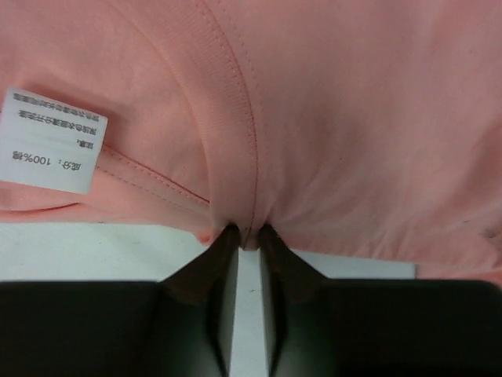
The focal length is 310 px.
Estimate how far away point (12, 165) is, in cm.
8.3
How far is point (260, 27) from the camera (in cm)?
9.1
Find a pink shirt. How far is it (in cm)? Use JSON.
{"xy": [353, 102], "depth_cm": 10.7}
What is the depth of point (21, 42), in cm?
8.9
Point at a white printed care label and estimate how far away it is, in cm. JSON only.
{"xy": [55, 141], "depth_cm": 8.6}
